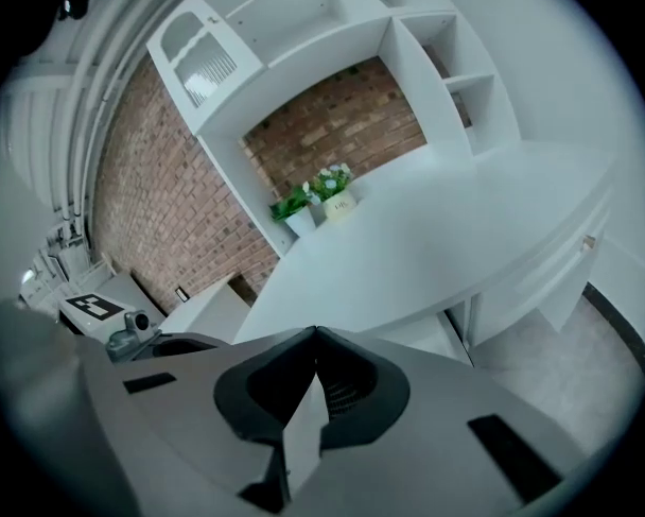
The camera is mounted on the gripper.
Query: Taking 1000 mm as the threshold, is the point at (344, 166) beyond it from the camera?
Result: No
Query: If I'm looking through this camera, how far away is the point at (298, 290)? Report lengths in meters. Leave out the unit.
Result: 0.309
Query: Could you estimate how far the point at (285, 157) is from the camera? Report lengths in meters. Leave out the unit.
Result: 0.632
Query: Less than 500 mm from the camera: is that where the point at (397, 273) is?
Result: Yes
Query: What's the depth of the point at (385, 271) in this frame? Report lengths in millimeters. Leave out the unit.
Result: 219
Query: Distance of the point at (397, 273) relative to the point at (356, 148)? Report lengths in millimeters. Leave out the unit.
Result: 630
